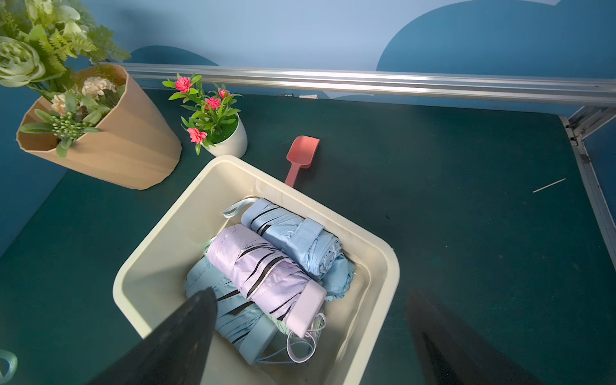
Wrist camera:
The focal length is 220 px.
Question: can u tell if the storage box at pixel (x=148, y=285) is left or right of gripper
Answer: Left

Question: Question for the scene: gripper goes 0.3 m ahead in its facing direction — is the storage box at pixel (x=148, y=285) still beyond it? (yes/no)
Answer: No

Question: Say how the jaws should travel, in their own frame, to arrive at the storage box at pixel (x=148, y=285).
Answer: Left 0.223 m, down 0.159 m and forward 0.142 m

